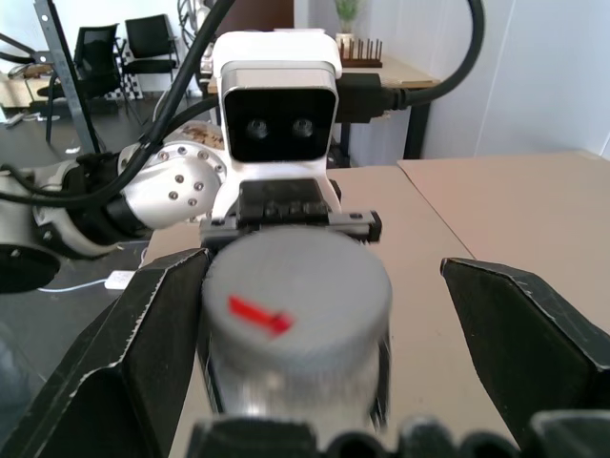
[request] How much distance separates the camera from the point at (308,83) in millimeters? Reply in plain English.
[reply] In camera coordinates, the point at (308,83) has a depth of 133 mm.
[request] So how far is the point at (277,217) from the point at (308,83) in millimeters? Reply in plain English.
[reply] Measured point to point, the point at (277,217) and the point at (308,83) are 49 mm apart.
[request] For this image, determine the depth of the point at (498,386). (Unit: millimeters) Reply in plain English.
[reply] The camera is separated from the point at (498,386) by 79 mm.
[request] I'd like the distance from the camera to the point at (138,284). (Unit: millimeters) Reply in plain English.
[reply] The depth at the point at (138,284) is 71 mm.
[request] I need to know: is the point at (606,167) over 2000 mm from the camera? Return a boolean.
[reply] False
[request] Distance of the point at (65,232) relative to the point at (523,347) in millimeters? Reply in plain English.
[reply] Measured point to point, the point at (523,347) and the point at (65,232) are 253 mm apart.
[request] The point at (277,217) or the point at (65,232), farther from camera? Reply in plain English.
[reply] Measured from the camera, the farther of the point at (277,217) and the point at (65,232) is the point at (65,232).
